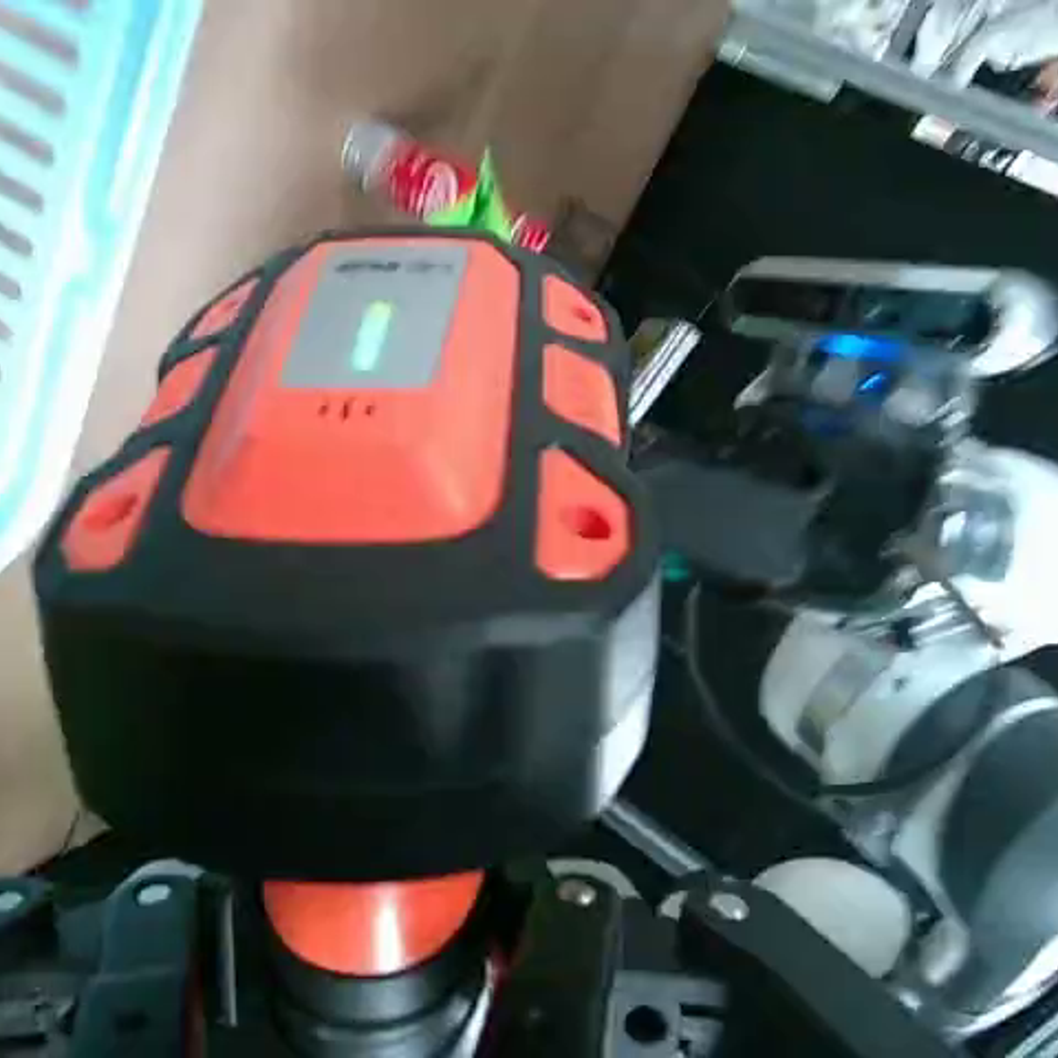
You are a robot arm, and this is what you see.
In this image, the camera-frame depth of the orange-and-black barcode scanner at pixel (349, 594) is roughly 72 mm.
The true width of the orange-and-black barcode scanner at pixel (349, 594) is 57 mm.
